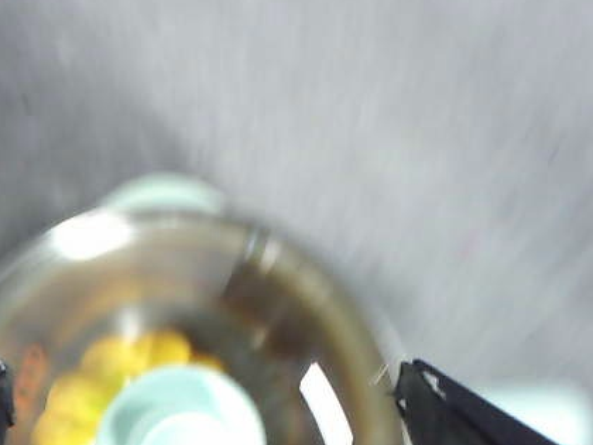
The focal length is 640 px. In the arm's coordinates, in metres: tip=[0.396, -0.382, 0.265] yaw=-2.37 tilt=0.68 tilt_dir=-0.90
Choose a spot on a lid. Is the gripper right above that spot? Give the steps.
Lid: at (168, 383)
Spot straight below the gripper: (198, 400)
Offset right in the picture ≈ -0.008 m
Offset up in the picture ≈ 0.005 m
Picture right, in the arm's axes = (cos(yaw), sin(yaw)) = (cos(-2.37), sin(-2.37)) = (-0.717, -0.697)
Picture up, in the arm's axes = (-sin(yaw), cos(yaw)) = (0.697, -0.717)
Move = offset right * picture right + offset up * picture up = -0.008 * (-0.717, -0.697) + 0.005 * (0.697, -0.717) = (0.009, 0.002) m
Target = tip + move = (0.396, -0.382) + (0.009, 0.002) = (0.405, -0.380) m
Distance to move = sqrt(0.009^2 + 0.002^2) = 0.009 m
Lined up (within 0.02 m)? 0.009 < 0.02, so yes
